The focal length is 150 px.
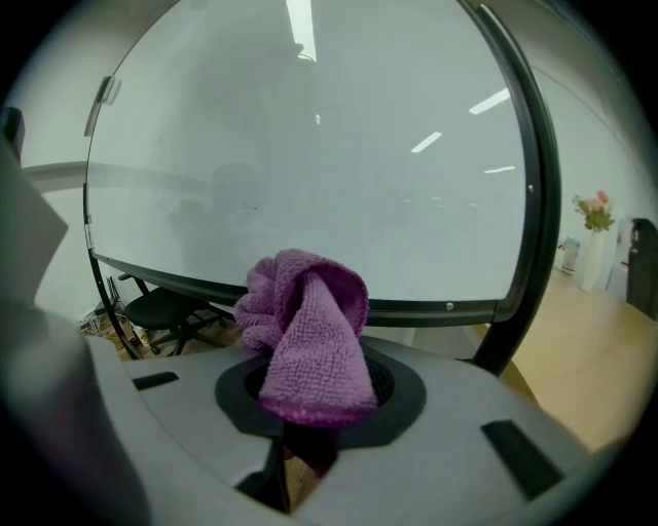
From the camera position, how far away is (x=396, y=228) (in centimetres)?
22.2

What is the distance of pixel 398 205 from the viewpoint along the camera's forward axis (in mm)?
216

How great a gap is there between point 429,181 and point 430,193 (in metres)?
0.020

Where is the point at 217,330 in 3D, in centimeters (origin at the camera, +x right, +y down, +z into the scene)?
(-89.5, 60.1, 106.2)

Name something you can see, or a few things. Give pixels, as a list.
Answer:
- purple cloth (309, 338)

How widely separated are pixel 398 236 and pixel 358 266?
0.078m

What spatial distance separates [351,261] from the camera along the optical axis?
0.790 ft

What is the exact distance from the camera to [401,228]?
0.722ft

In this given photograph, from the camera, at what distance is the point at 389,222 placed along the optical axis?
22.2cm

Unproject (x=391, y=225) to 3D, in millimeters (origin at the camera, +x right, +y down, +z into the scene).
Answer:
(101, -50, 222)

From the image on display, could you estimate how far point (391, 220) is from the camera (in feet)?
0.726

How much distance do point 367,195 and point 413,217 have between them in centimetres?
7.9

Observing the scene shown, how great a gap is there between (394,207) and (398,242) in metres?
0.056

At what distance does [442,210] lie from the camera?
203 mm

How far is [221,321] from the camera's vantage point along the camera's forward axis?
1153mm
